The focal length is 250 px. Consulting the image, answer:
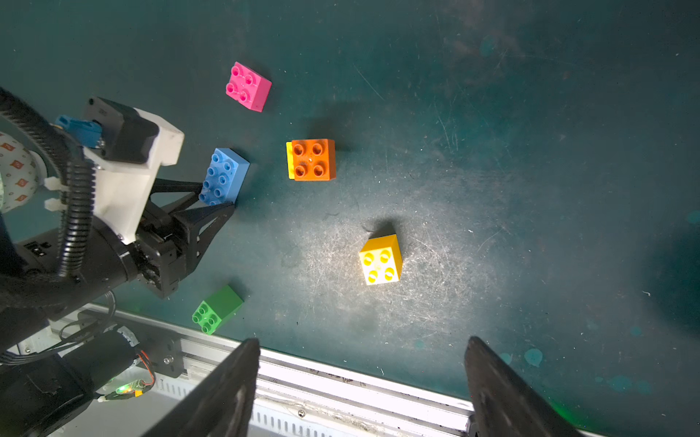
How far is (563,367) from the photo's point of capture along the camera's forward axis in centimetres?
24.4

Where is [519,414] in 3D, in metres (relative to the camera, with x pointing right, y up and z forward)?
(0.043, -0.049, 0.064)

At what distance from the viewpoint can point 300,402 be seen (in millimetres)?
336

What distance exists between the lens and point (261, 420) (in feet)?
1.19

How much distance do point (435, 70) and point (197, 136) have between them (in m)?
0.28

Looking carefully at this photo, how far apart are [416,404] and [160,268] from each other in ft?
1.00

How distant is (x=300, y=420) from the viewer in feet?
1.12

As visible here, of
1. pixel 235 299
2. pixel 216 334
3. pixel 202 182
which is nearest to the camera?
pixel 202 182

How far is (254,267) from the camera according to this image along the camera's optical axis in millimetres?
313

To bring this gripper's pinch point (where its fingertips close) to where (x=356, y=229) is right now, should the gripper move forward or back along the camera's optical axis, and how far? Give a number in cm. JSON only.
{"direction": "forward", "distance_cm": 17.4}

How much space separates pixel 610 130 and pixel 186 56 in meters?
0.42

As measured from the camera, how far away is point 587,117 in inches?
7.92

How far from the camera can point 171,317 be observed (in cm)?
36.9

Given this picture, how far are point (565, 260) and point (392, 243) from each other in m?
0.16

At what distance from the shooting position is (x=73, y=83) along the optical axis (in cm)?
32.8

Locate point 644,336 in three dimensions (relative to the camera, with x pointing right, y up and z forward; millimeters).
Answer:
(262, -104, 222)

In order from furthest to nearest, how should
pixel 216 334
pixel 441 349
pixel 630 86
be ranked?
pixel 216 334
pixel 441 349
pixel 630 86

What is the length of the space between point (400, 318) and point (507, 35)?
10.63 inches

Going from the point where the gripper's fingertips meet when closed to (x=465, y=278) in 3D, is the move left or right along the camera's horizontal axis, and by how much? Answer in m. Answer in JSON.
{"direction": "right", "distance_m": 0.112}

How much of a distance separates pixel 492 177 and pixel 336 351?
25.7cm

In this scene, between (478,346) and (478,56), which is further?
(478,56)

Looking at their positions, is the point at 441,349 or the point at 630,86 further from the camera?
the point at 441,349

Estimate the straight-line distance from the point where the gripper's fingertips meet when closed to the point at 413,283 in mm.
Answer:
182

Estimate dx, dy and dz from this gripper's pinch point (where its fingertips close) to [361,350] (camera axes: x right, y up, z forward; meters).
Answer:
(0.007, -0.103, 0.203)

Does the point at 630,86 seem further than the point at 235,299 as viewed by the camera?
No

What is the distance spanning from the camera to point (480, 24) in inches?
8.14

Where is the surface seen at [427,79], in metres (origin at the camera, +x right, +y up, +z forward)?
(0.066, 0.116, 0.224)
